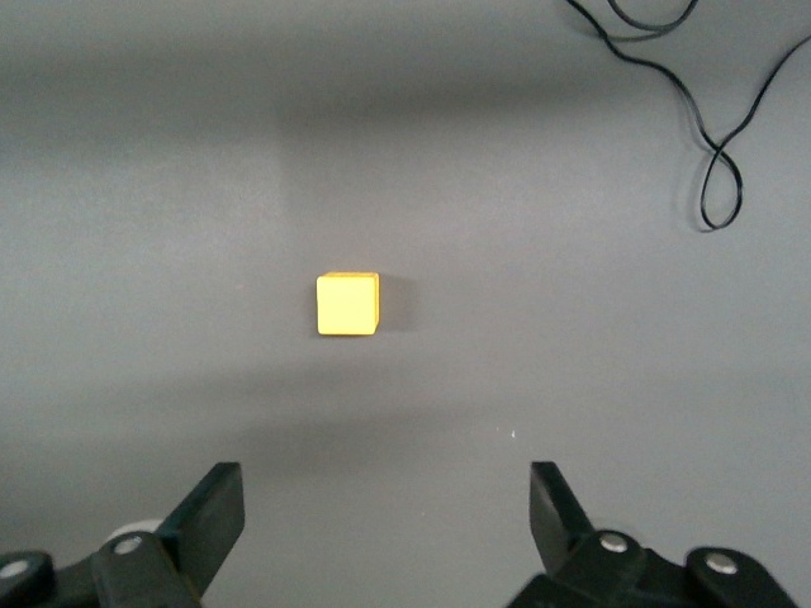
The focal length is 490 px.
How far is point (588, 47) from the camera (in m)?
0.440
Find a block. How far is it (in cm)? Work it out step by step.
Position in the image: (347, 297)
Edges: (347, 272), (347, 335)
Span in pixels = 335 - 272 = 63 px
Real span ~ 5.4 cm
Depth = focal length * real span / span in pixels = 490 * 5.4 / 63 = 42.0 cm
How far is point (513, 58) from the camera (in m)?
0.443
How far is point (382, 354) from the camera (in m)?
0.485
